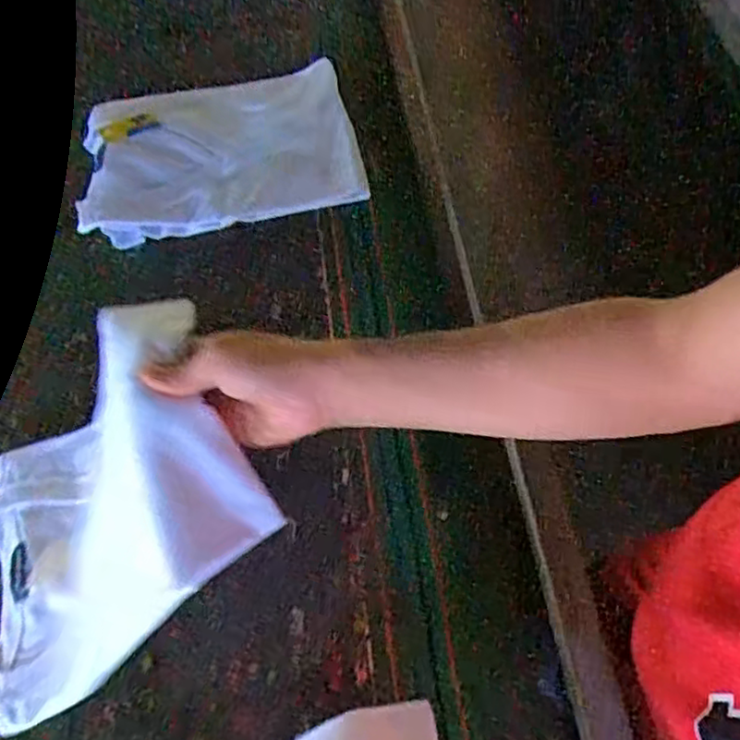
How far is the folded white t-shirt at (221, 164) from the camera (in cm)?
79.2
